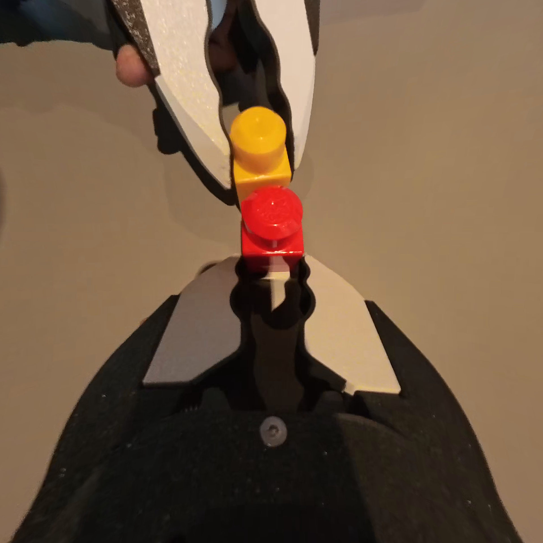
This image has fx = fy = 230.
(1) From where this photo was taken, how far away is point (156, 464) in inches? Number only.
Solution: 1.8
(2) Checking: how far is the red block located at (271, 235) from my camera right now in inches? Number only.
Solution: 3.9
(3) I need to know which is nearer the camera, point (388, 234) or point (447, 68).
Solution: point (388, 234)
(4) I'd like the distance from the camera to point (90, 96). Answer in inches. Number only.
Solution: 7.0
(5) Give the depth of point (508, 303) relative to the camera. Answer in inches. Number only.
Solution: 6.0
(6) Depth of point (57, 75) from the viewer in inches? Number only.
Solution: 7.1
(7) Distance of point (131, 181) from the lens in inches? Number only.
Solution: 6.4
